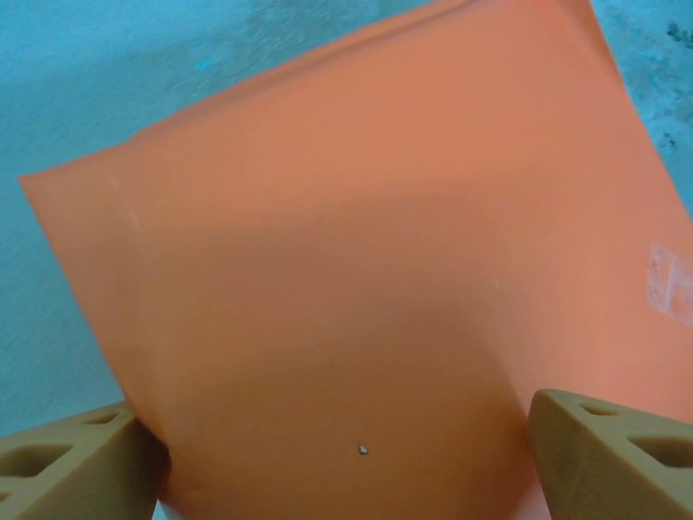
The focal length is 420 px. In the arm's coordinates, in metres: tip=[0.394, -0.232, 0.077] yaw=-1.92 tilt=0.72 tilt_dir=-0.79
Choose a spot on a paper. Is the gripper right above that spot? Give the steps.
Paper: pixel (368, 238)
Where the gripper would land: (345, 411)
Error right in the picture ≈ 0.006 m
Error up in the picture ≈ 0.039 m
Picture right, in the arm's axes = (cos(yaw), sin(yaw)) = (cos(-1.92), sin(-1.92)) = (-0.342, -0.940)
Picture up, in the arm's axes = (-sin(yaw), cos(yaw)) = (0.940, -0.342)
Move = error right × picture right + error up × picture up = 0.006 × (-0.342, -0.940) + 0.039 × (0.940, -0.342) = (0.035, -0.019) m
New position = tip + move = (0.394, -0.232) + (0.035, -0.019) = (0.429, -0.251) m
Length of the move = √(0.035² + (-0.019)²) = 0.040 m
Lined up (within 0.02 m)? 0.040 ≥ 0.02, so no
